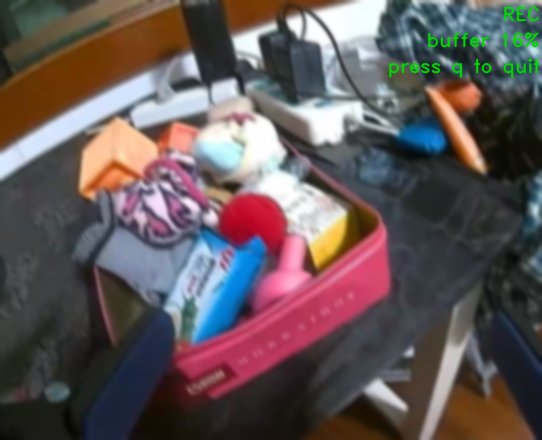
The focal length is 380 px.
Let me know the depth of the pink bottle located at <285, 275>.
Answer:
21 cm.
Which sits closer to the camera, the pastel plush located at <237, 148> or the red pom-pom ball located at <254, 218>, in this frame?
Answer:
The red pom-pom ball.
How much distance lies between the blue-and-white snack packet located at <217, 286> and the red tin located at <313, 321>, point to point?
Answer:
6 cm.
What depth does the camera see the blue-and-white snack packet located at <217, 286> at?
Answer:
21 cm.
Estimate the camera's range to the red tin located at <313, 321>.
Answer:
21 cm.
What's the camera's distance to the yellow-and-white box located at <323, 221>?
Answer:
24 cm.
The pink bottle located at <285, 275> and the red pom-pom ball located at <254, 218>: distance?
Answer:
4 cm.
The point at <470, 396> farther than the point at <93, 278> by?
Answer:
41 cm.
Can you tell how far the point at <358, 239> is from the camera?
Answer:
25 cm.
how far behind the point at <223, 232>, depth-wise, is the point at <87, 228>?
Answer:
17 cm.
